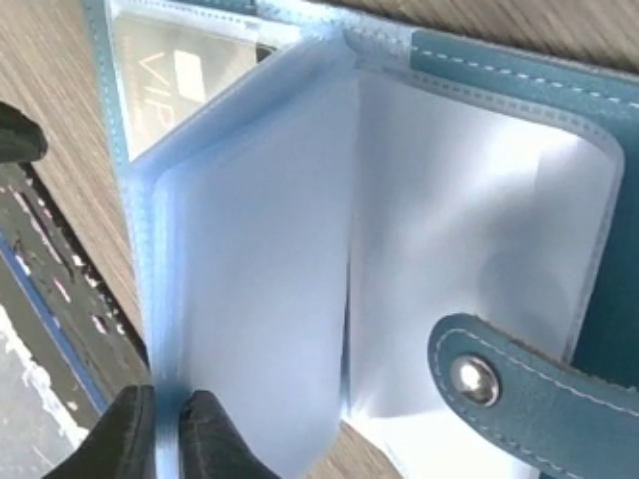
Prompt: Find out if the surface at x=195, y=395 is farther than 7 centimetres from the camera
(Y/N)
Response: Y.

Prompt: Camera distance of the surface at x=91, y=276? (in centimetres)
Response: ~30.4 centimetres.

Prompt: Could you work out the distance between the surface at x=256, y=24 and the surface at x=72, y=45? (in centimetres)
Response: ~9.2 centimetres.

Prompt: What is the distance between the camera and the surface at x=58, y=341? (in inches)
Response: ~13.8 inches.

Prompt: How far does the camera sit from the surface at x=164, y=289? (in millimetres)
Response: ~124 millimetres.

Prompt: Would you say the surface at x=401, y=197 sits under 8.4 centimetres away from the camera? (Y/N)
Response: N.

